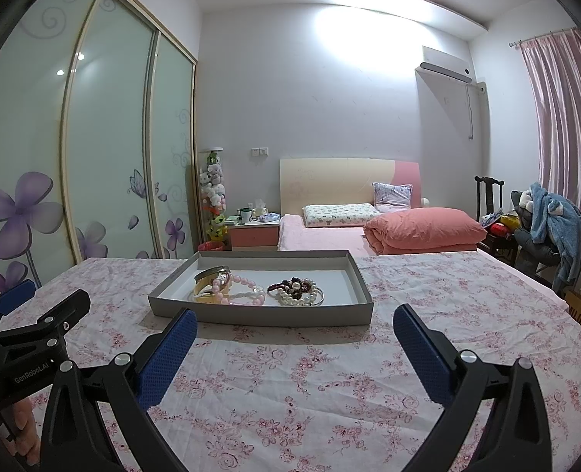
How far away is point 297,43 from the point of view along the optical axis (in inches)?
74.66

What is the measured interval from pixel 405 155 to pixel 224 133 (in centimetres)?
188.1

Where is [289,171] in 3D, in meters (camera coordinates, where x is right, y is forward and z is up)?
(-0.009, 2.215, 0.613)

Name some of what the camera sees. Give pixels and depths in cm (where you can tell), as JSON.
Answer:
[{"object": "shallow grey tray", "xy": [257, 314], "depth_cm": 28.9}, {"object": "gold bangle", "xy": [210, 272]}, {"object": "pink bead bracelet", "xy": [240, 289]}, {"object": "pink quilt", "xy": [422, 231], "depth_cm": 112.6}]

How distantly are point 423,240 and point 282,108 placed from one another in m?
1.806

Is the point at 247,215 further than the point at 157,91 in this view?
Yes

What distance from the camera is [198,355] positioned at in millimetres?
239

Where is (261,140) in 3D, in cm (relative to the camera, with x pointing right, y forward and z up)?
(-28.6, 219.6, 94.5)

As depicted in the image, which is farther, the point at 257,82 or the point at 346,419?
the point at 257,82

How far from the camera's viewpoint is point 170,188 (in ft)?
5.784

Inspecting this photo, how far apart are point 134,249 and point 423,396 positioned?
1612 millimetres

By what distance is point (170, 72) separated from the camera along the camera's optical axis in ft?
4.886

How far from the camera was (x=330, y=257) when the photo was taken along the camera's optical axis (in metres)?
0.475

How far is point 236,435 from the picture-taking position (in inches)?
5.54

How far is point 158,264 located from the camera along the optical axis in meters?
0.511

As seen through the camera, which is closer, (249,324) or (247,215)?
(249,324)

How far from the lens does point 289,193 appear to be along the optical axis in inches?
88.80

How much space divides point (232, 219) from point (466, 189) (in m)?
2.715
